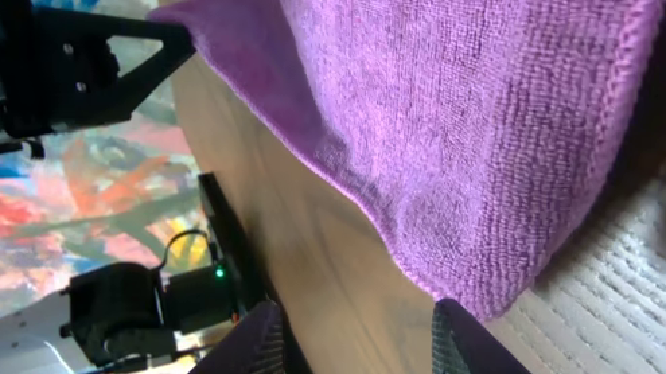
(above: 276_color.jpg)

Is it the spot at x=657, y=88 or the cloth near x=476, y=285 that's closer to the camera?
Between the spot at x=657, y=88 and the cloth near x=476, y=285, the one more in the foreground is the spot at x=657, y=88.
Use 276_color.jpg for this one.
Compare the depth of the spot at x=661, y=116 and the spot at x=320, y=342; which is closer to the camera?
Of the spot at x=661, y=116 and the spot at x=320, y=342, the camera is closer to the spot at x=661, y=116.
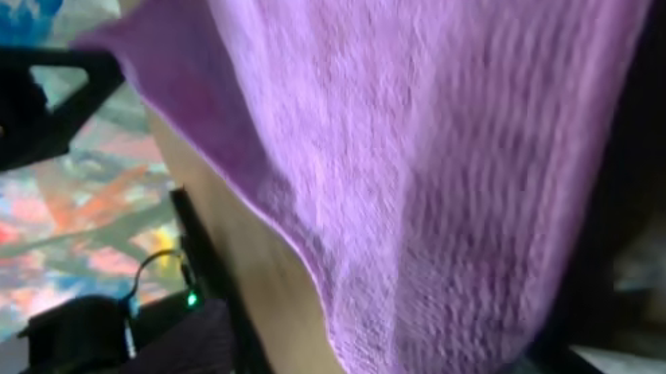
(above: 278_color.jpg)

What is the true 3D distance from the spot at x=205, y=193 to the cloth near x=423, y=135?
The spot at x=205, y=193 and the cloth near x=423, y=135 sit about 375 millimetres from each other.
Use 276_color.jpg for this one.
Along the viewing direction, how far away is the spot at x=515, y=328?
Along the camera's viewing axis, the spot at x=515, y=328 is 131 millimetres out.
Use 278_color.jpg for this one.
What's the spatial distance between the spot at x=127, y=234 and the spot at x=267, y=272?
Going straight from the spot at x=127, y=234 to the spot at x=267, y=272 covers 1222 millimetres.
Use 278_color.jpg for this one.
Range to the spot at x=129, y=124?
Measured from the camera, the spot at x=129, y=124 is 1171 millimetres away.
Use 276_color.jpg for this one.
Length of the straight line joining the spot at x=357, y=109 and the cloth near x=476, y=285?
The Euclidean distance from the spot at x=357, y=109 to the cloth near x=476, y=285 measures 100 millimetres.
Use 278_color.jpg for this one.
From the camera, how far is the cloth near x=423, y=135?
The cloth near x=423, y=135 sits 78 millimetres from the camera.
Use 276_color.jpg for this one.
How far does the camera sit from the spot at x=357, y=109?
Relative to the camera, the spot at x=357, y=109 sits at a depth of 186 millimetres.
